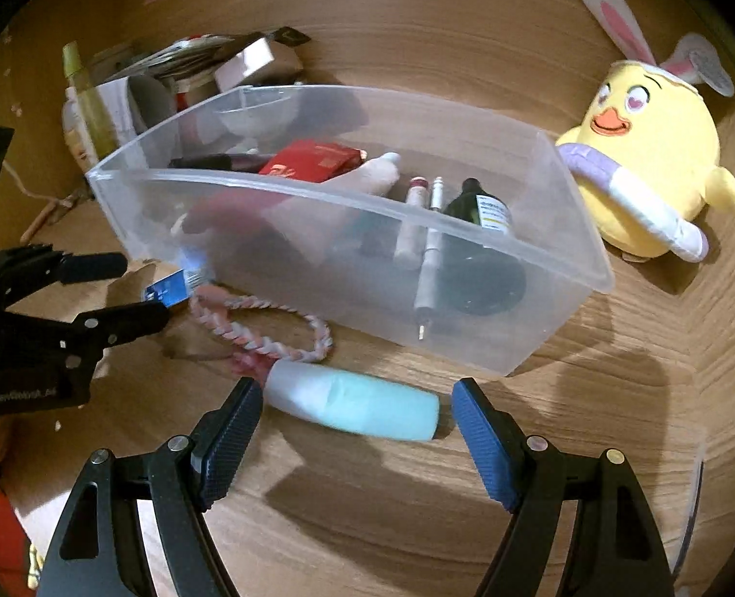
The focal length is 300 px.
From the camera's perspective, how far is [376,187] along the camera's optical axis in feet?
0.577

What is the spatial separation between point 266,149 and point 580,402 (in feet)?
1.018

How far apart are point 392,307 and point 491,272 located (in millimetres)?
44

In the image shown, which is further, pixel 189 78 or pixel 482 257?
pixel 189 78

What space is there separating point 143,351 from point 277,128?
209 mm

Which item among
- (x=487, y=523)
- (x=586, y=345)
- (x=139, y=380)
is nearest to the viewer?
(x=487, y=523)

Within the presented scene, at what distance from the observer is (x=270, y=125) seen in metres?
0.225

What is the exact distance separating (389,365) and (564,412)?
3.71 inches

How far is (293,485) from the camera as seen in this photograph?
3.91 inches

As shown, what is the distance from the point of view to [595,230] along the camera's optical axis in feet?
0.272

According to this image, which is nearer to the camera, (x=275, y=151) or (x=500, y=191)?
(x=500, y=191)

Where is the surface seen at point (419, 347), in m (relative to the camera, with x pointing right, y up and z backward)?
(0.024, -0.022, -0.134)

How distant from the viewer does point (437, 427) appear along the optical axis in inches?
4.59

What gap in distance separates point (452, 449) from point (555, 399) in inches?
2.41

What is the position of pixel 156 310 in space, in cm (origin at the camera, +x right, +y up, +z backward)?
(-10.7, -0.5, -12.5)

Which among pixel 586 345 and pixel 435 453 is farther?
pixel 586 345

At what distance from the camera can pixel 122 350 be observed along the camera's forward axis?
130 millimetres

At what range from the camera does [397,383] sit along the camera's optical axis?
0.118 m

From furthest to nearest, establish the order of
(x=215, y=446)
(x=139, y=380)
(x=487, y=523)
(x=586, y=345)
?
(x=586, y=345) → (x=139, y=380) → (x=487, y=523) → (x=215, y=446)

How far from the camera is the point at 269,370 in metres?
0.128

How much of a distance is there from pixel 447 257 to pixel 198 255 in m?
0.126

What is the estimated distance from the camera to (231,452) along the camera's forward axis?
7.3cm

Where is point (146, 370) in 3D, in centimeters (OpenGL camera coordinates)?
(-11.8, -3.8, -12.5)
